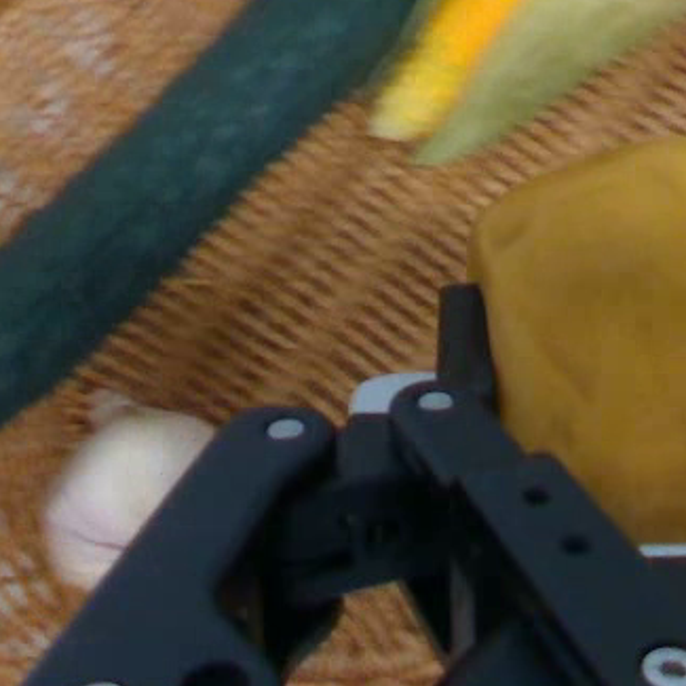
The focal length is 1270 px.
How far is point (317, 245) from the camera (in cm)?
35.9
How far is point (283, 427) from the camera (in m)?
0.142
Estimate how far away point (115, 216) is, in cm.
30.9
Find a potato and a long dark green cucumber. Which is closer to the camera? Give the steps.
Potato: pixel (663, 334), depth ≈ 16.3 cm
Long dark green cucumber: pixel (180, 184), depth ≈ 31.5 cm
Comparison: 16.3 < 31.5
Answer: potato
